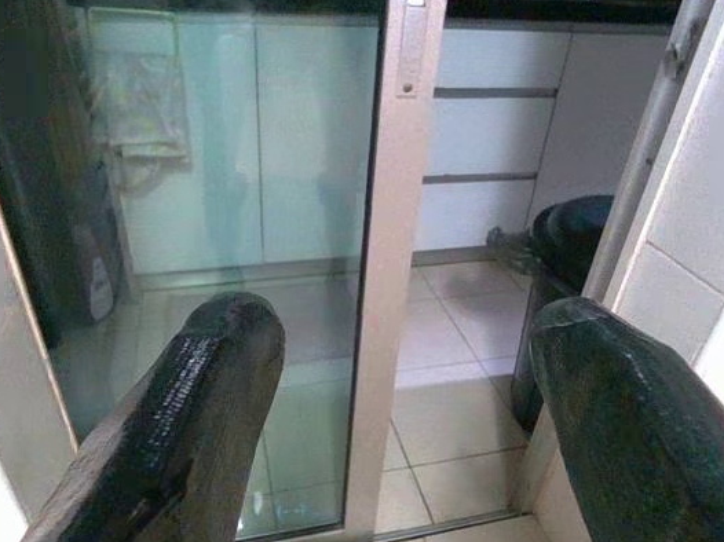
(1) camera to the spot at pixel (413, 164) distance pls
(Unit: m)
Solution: Roughly 0.574 m
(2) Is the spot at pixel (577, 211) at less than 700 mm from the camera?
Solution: Nope
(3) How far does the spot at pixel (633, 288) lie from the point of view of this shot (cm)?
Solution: Roughly 67.6 cm
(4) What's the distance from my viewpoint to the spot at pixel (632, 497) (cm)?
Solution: Roughly 6.9 cm
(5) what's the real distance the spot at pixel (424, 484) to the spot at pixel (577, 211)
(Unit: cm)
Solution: Roughly 54.4 cm
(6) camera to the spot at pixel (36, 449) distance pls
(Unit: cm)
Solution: Roughly 46.8 cm
